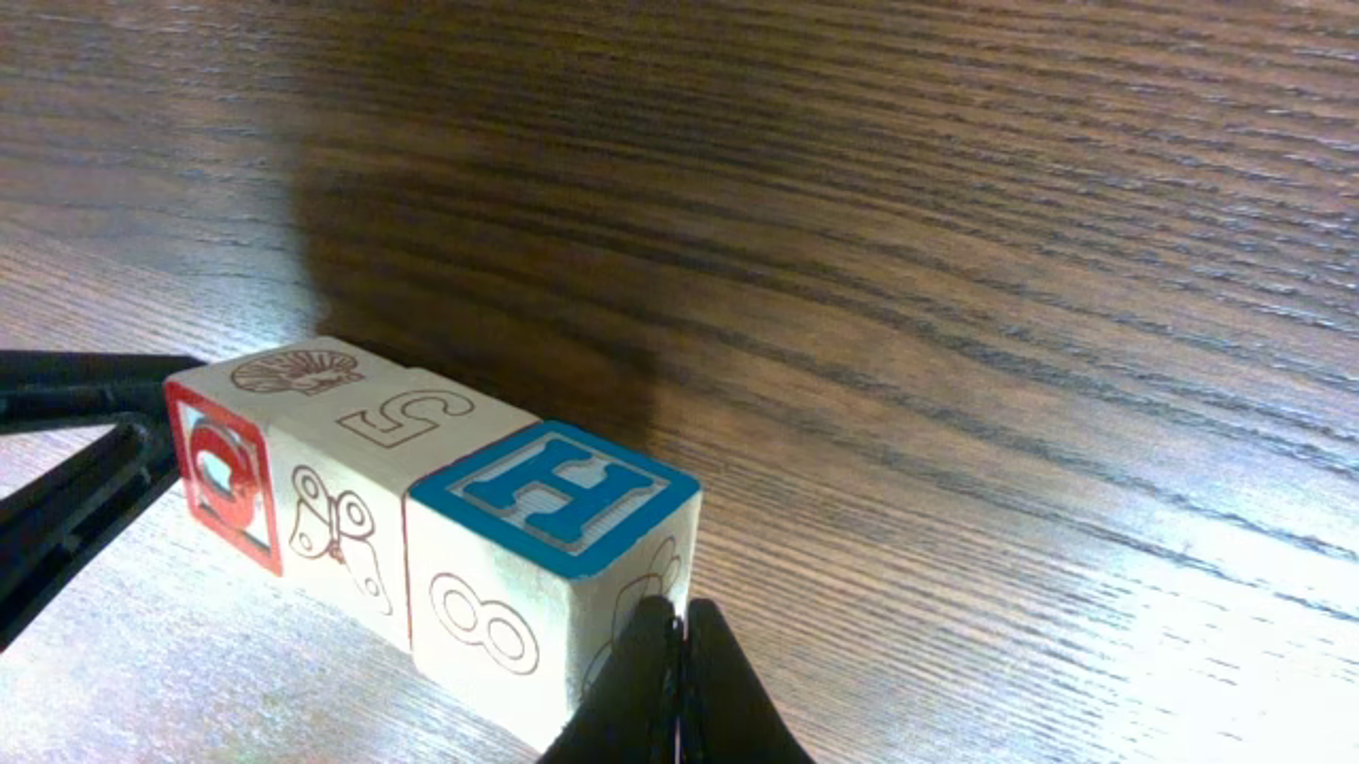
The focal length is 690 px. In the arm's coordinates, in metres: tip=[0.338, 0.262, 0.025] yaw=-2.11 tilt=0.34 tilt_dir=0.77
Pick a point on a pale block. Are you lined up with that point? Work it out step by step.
Pale block: pixel (555, 521)
Where the gripper would land: (732, 518)
Error right in the picture ≈ -0.014 m
Error up in the picture ≈ 0.018 m
Picture right, in the arm's axes = (cos(yaw), sin(yaw)) = (cos(-2.11), sin(-2.11)) = (-0.513, -0.858)
Picture up, in the arm's axes = (-sin(yaw), cos(yaw)) = (0.858, -0.513)
Move = error right × picture right + error up × picture up = -0.014 × (-0.513, -0.858) + 0.018 × (0.858, -0.513) = (0.023, 0.003) m
Goal = tip + move = (0.338, 0.262) + (0.023, 0.003) = (0.361, 0.265) m
Distance to move = √(0.023² + 0.003²) = 0.023 m
Lined up (within 0.02 m)? 0.023 ≥ 0.02, so no
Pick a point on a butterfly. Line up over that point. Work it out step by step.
Butterfly: pixel (332, 531)
Where the gripper would land: (732, 518)
Error right in the picture ≈ -0.050 m
Error up in the picture ≈ 0.010 m
Picture right, in the arm's axes = (cos(yaw), sin(yaw)) = (cos(-2.11), sin(-2.11)) = (-0.513, -0.858)
Picture up, in the arm's axes = (-sin(yaw), cos(yaw)) = (0.858, -0.513)
Move = error right × picture right + error up × picture up = -0.050 × (-0.513, -0.858) + 0.010 × (0.858, -0.513) = (0.034, 0.038) m
Goal = tip + move = (0.338, 0.262) + (0.034, 0.038) = (0.372, 0.300) m
Distance to move = √(0.034² + 0.038²) = 0.051 m
Lined up before moving (within 0.02 m)? 0.051 ≥ 0.02, so no
